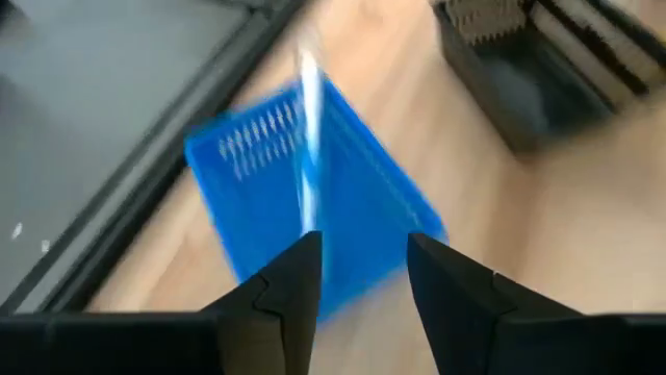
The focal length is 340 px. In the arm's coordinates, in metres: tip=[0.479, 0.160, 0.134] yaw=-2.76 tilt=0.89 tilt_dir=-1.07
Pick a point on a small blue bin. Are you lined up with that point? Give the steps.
Small blue bin: pixel (239, 152)
Going straight down, the gripper lands at: (381, 319)
Offset right in the image ≈ -0.097 m
Offset up in the image ≈ 0.115 m
Image right, in the arm's axes = (cos(yaw), sin(yaw)) = (cos(-2.76), sin(-2.76)) = (-0.928, -0.372)
Image up, in the arm's axes = (-sin(yaw), cos(yaw)) = (0.372, -0.928)
Move = offset right × image right + offset up × image up = -0.097 × (-0.928, -0.372) + 0.115 × (0.372, -0.928) = (0.133, -0.071) m
New position = tip + move = (0.479, 0.160) + (0.133, -0.071) = (0.612, 0.089) m
Distance to move = √(0.133² + (-0.071)²) = 0.151 m
Lined up (within 0.02 m)? 0.151 ≥ 0.02, so no
